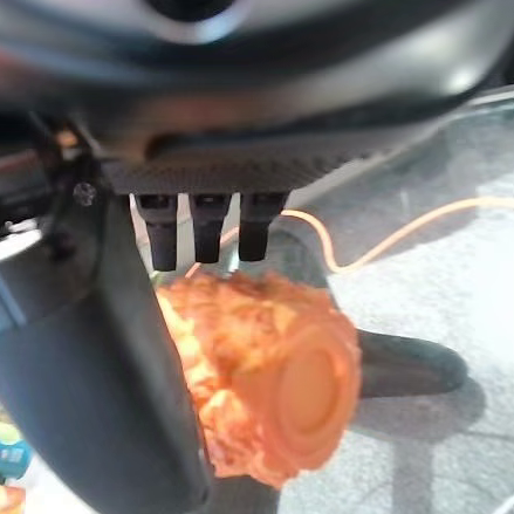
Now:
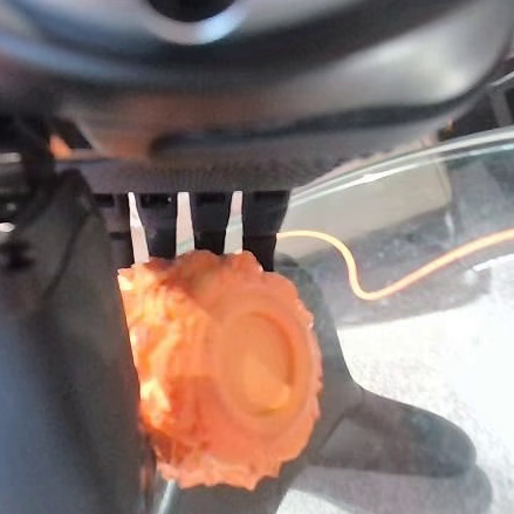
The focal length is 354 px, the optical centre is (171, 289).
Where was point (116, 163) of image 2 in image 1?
on the gripper
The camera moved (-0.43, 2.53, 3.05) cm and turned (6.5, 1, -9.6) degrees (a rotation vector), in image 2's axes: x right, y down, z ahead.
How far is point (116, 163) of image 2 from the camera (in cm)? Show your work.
Match in image 1: it moves with the camera, so can't triangulate
Estimated depth ≈ 6.4 cm
